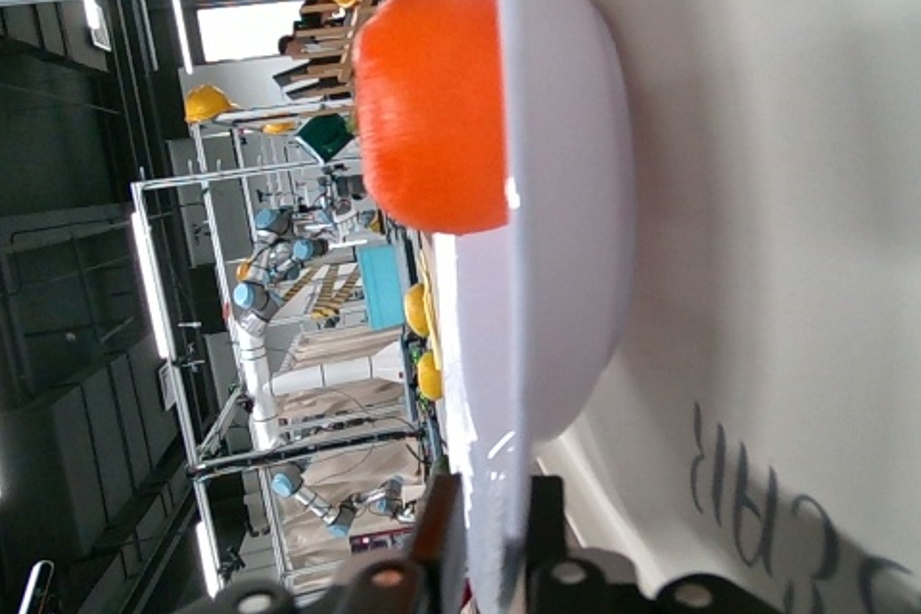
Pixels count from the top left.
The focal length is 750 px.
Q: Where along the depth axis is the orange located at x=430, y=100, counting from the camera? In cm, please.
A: 19.2 centimeters
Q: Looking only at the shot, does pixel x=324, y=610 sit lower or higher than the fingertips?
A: lower
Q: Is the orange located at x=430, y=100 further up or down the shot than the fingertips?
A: up
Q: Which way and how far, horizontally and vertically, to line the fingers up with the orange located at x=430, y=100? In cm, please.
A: 1.8 centimeters left, 9.3 centimeters up
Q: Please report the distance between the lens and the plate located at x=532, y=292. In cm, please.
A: 12.3 centimeters
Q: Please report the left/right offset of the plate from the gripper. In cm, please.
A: 0.9 centimeters right
